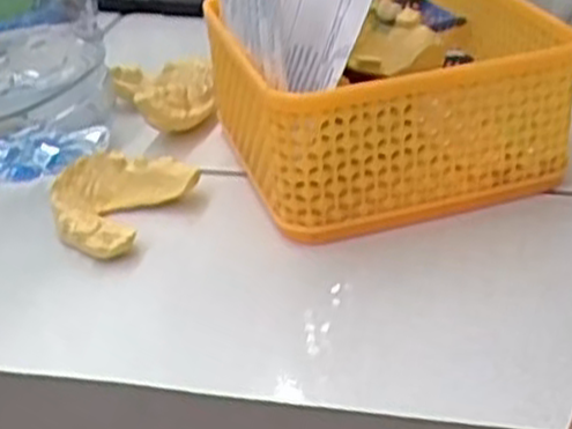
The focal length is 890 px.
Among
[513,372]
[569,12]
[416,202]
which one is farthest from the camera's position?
[569,12]

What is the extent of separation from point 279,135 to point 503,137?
90mm

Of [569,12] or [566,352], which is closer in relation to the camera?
[566,352]

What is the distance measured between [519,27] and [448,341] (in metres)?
0.154

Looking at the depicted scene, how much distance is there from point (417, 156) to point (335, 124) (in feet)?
0.124

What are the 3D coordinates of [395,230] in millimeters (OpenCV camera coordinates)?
(43, 6, 348)

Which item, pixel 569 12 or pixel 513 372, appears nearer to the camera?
pixel 513 372

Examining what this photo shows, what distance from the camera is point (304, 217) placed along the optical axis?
34.0 cm

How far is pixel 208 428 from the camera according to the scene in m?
0.269

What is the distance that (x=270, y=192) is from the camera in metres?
0.349

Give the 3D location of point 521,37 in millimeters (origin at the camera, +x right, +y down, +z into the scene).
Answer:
(100, -75, 374)

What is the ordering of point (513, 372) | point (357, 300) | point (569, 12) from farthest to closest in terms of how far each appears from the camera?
point (569, 12) → point (357, 300) → point (513, 372)

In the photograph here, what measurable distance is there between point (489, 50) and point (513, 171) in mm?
82

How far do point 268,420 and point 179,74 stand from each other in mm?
240

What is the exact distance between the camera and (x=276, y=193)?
34.2 centimetres

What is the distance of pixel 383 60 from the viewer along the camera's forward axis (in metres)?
0.381

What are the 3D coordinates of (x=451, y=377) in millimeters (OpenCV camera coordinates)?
(52, 51, 278)

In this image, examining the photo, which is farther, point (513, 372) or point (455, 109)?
point (455, 109)

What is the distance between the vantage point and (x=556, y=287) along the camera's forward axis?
1.038 ft

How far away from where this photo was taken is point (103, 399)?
11.08 inches

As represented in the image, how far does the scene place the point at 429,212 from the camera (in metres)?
0.352

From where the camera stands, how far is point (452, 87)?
325mm

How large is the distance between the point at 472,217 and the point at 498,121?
41 mm
